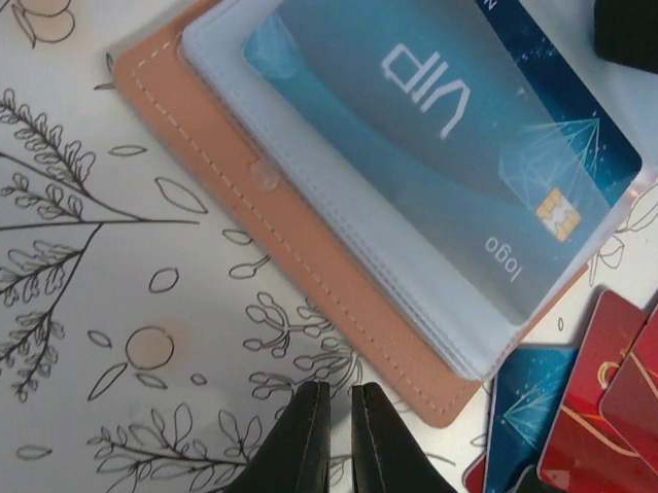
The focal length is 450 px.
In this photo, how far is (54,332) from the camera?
8.5cm

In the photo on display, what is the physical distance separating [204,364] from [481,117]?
0.079m

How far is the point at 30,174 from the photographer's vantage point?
0.271 ft

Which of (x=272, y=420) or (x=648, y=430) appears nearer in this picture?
(x=272, y=420)

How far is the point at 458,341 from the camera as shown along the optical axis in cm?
9.8

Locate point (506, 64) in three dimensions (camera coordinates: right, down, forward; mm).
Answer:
(39, -40, 97)

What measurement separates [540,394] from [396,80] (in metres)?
0.088

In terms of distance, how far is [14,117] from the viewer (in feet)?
0.268

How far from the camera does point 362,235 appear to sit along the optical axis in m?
0.092

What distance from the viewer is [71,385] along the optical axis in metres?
0.086

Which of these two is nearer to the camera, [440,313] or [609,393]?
[440,313]

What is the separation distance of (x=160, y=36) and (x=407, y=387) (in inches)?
3.58

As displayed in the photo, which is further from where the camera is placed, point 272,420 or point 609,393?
point 609,393

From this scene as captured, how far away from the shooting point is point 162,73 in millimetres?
85

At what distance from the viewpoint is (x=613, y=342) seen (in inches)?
4.80

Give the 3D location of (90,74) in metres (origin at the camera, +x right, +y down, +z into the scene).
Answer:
(-0.046, -0.033, 0.085)

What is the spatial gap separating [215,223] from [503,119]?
0.067m

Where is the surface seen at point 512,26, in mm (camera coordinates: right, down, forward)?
(41, -49, 97)

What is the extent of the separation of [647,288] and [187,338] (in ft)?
0.416

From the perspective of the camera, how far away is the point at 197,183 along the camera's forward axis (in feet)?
0.299

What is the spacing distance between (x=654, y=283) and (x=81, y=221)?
15.0cm
